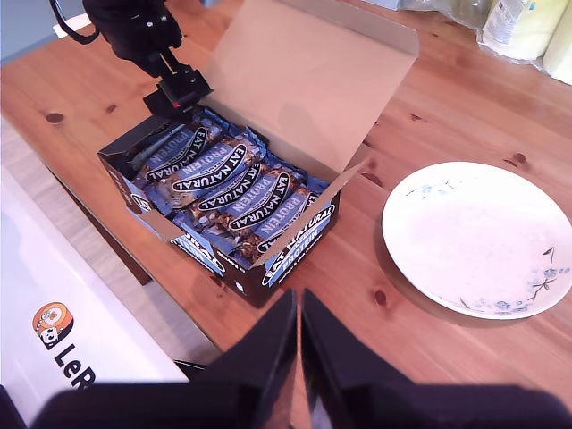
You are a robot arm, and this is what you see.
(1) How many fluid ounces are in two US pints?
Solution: Two US pints are 32 US fluid ounces.
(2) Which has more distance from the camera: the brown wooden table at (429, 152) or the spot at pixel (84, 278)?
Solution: brown wooden table at (429, 152)
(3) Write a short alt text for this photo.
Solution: An open box of snack bars sits beside a white floral plate on a wooden table, with robot parts in view.
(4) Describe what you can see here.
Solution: A wooden table holds an open cardboard box of wrapped bars and a round white plate with a flower pattern, while a black robot arm reaches in at the top left and dark gripper parts show at the bottom.
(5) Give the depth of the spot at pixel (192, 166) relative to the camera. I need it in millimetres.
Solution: 447
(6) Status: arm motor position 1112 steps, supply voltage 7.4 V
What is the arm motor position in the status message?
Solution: The arm motor position is 1112 steps.
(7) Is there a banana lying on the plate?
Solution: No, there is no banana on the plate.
